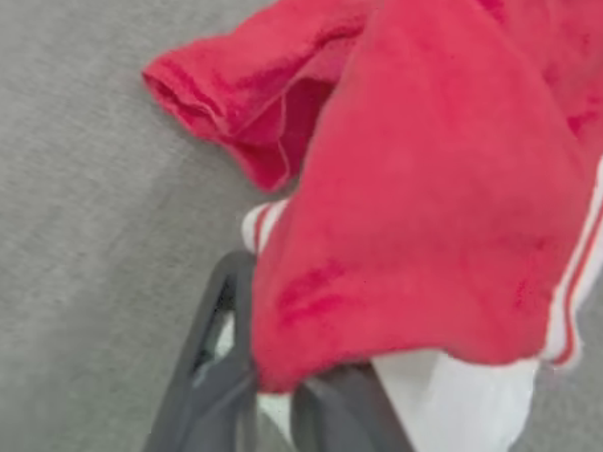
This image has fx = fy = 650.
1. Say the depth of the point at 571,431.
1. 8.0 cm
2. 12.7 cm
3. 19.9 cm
3. 19.9 cm
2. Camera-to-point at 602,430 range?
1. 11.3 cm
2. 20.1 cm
2. 20.1 cm
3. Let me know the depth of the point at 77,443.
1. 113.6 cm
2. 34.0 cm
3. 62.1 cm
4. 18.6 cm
4. 18.6 cm
